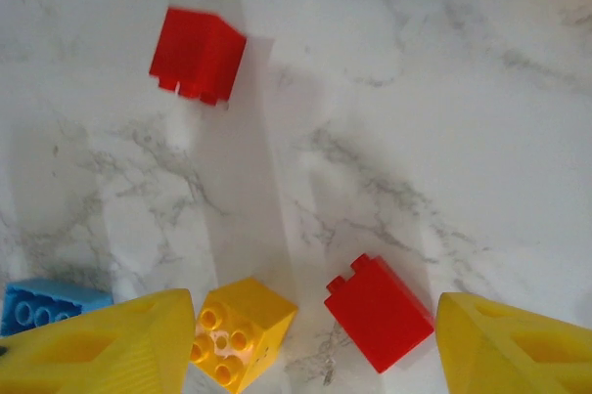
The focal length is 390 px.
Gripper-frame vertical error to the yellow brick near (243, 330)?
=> Down 6 cm.
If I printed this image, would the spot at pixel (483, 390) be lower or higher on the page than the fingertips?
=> Lower.
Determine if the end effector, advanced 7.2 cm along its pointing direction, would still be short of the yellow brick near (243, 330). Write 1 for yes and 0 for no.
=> 0
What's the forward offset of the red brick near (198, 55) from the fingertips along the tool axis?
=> 13 cm.
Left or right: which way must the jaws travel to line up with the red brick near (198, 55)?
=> Left.
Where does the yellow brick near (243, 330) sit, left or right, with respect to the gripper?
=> Left.
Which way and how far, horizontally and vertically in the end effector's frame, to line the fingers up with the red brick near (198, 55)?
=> Left 6 cm; up 4 cm.
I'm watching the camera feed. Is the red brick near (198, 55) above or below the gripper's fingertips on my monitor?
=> Above.
